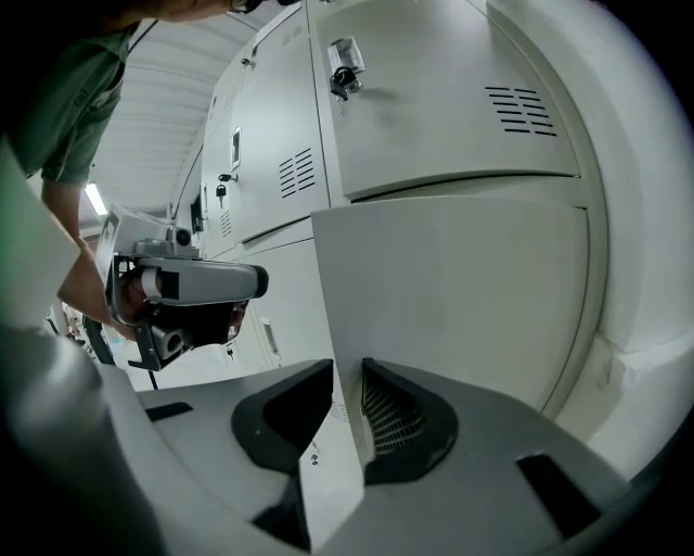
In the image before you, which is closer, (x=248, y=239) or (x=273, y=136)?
(x=273, y=136)

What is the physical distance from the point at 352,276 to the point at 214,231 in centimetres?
54.3

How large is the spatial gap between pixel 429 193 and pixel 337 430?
49.7 cm

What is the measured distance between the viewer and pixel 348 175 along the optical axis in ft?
0.497

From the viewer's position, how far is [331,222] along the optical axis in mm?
93

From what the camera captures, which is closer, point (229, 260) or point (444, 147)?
point (444, 147)

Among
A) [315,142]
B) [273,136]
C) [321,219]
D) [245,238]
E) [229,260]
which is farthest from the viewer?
[229,260]

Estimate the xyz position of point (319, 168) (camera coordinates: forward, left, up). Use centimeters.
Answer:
(18.9, 3.6, 14.2)

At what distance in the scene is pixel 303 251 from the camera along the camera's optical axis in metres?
0.238

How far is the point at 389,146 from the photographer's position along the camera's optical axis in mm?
127

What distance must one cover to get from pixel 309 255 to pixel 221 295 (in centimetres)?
15.0

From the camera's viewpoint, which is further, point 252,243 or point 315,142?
point 252,243

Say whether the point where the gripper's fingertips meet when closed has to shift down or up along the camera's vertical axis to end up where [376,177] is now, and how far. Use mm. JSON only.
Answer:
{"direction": "up", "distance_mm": 148}

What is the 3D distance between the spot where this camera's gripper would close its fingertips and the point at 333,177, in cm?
19.3

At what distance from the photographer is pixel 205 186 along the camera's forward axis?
1.370 feet

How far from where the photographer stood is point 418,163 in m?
0.121

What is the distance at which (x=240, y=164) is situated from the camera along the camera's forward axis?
0.872ft

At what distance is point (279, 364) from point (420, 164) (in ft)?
1.523

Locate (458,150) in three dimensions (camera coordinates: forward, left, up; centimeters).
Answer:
(10.4, -9.5, 10.9)

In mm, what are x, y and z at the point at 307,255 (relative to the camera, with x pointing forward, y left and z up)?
(235, 59, 32)

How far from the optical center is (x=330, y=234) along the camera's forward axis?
9.4 cm

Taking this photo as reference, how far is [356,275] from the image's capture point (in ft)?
0.314

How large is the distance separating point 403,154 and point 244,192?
0.299 meters

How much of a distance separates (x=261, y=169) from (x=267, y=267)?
0.178 m

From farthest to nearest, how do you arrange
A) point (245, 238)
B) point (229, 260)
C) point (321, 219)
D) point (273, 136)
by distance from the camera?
point (229, 260) > point (245, 238) > point (273, 136) > point (321, 219)

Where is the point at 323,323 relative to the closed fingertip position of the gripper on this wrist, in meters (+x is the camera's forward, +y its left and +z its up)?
(0.145, 0.030, -0.018)

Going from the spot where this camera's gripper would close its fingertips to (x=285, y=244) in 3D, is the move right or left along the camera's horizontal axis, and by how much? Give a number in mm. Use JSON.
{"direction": "left", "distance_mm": 92}
